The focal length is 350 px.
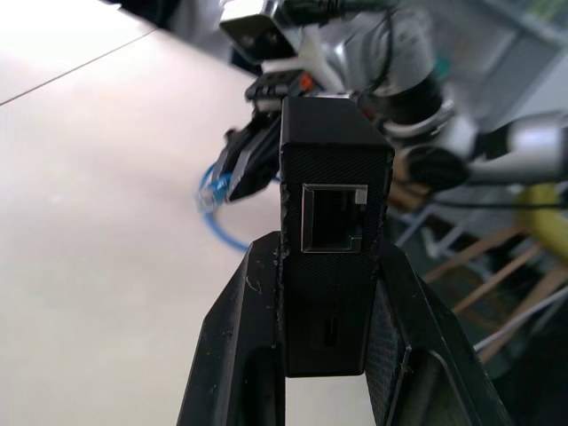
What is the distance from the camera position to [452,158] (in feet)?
1.053

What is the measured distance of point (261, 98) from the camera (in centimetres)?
25.9

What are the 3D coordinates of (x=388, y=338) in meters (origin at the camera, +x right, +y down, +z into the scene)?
(0.020, 0.024, 0.066)

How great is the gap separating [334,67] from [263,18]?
0.073 metres

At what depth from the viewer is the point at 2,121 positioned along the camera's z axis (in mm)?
311

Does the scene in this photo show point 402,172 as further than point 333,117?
Yes

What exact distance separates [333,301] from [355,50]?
21.9 cm

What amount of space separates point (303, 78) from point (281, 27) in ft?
0.157

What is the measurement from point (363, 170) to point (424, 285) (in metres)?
0.027

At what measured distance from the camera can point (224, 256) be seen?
0.306 m

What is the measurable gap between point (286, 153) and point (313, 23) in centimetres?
17.4

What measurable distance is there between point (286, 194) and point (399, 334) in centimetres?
3.4

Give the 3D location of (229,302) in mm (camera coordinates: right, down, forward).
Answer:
(-11, 18, 71)

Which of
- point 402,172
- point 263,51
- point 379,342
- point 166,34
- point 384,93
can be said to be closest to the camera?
point 379,342

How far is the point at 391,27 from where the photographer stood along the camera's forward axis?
9.42 inches

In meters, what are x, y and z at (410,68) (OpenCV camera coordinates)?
(0.096, -0.111, 0.263)

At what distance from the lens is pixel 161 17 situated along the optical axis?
595 millimetres

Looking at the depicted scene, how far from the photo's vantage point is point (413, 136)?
31.5cm

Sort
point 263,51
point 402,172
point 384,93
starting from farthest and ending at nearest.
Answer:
point 402,172 > point 384,93 > point 263,51

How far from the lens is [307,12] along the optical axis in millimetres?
198

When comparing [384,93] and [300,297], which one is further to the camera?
[384,93]

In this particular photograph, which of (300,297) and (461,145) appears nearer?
(300,297)

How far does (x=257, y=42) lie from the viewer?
21.4 centimetres
